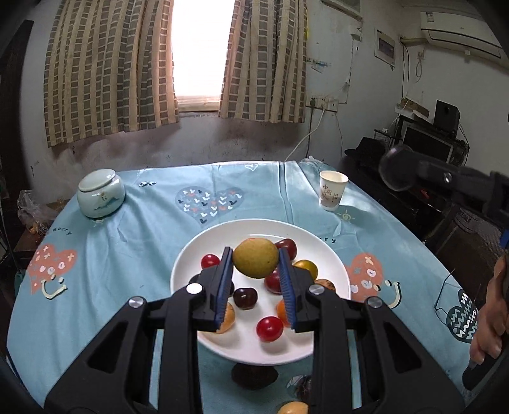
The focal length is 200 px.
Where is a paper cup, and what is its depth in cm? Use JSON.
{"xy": [332, 194], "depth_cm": 43.9}
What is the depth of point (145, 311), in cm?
5.9
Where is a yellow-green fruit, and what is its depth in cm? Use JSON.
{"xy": [255, 258], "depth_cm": 10.7}
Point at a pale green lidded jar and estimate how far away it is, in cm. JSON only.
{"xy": [100, 197], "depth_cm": 34.3}
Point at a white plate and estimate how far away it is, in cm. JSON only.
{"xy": [191, 264], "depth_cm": 27.6}
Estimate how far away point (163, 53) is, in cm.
65.1
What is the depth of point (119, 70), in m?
0.593
